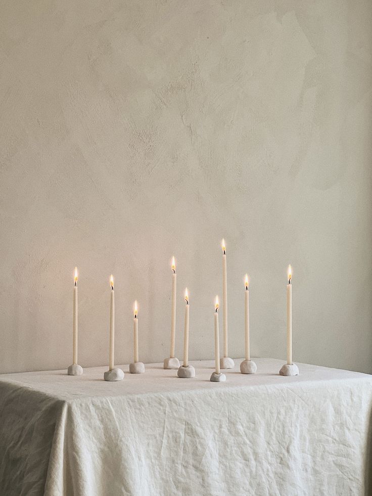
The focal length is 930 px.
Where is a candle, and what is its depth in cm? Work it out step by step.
Position in the image: (224, 299)
Edges: (223, 239), (225, 356)
Size in the image = sqrt((225 - 223)^2 + (356 - 239)^2) = 117 px
Actual size: about 27.0 cm
Distance = focal length * actual size / size in the image = 930 * 27.0 / 117 = 214.6 cm
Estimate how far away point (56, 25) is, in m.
2.110
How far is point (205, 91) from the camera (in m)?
2.309
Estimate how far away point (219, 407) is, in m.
1.832
